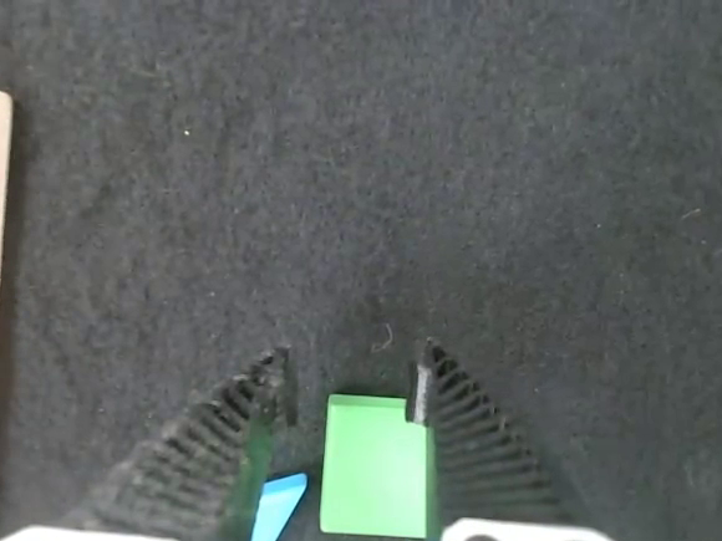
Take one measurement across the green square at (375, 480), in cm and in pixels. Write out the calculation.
Physical span: about 3.5 cm
Opposite edges: (372, 536), (381, 397)
Span in the image = sqrt((381 - 372)^2 + (536 - 397)^2) = 139 px
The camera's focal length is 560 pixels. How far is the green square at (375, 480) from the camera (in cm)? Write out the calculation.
Distance = focal length * physical span / span in the image = 560 * 3.5 / 139 = 14.1 cm
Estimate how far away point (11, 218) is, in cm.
13.9
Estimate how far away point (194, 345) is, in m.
0.144
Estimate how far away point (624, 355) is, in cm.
14.4
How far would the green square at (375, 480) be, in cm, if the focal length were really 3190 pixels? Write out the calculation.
Distance = focal length * physical span / span in the image = 3190 * 3.5 / 139 = 80.3 cm
